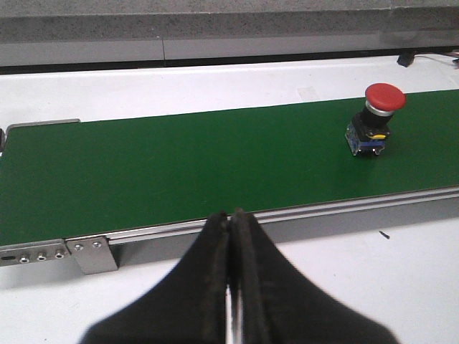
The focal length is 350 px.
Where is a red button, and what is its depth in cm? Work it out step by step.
Location: (384, 97)
Edges: (366, 97), (405, 97)
Apparent size = 405 - 366 = 39 px
Actual size ≈ 3.6 cm
Depth = focal length × actual size / apparent size = 350 × 3.6 / 39 = 32.3 cm
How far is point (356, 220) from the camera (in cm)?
41.2
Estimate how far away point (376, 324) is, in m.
0.062
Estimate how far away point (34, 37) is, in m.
0.521
